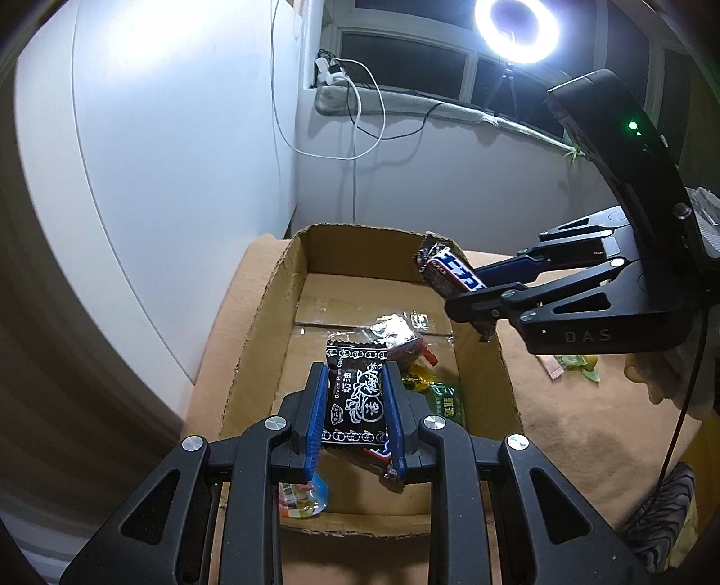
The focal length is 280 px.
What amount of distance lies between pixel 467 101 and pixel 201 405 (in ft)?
5.311

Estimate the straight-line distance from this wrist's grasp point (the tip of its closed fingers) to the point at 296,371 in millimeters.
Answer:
105

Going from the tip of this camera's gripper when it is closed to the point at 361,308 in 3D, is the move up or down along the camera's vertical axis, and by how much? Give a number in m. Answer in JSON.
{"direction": "up", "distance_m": 0.025}

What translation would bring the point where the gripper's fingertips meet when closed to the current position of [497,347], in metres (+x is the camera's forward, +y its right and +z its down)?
(0.048, 0.102, 0.000)

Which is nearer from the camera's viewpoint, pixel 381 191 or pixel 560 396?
pixel 560 396

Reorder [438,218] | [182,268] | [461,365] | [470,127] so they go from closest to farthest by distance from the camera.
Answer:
[182,268]
[461,365]
[470,127]
[438,218]

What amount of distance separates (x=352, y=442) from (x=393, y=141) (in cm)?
69.8

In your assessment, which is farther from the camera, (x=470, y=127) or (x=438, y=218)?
(x=438, y=218)

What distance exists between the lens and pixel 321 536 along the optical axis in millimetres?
92

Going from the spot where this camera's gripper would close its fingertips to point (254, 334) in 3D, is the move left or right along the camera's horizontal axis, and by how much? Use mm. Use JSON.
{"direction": "left", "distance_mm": 67}

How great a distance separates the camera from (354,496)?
150 millimetres

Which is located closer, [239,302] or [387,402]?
[387,402]

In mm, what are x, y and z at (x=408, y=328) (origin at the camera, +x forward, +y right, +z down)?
(211, 41, 23)

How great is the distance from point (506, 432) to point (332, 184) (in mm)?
703

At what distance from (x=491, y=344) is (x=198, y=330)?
0.822 ft

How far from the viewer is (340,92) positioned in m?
0.524

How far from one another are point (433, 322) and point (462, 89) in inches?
57.26

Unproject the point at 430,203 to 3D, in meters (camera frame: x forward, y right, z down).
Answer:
(0.736, 0.214, -0.272)

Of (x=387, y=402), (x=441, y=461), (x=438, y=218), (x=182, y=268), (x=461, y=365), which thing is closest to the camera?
(x=441, y=461)

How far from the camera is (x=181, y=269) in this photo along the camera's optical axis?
19.4 centimetres

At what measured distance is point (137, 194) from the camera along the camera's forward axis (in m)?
0.123

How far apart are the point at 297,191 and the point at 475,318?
0.672 m

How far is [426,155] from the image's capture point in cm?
64.2

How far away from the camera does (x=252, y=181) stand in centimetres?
34.5

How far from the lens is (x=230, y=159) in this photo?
0.852ft

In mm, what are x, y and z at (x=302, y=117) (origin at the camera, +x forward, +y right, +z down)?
(568, -129, -446)

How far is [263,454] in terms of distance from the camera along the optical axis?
63 mm
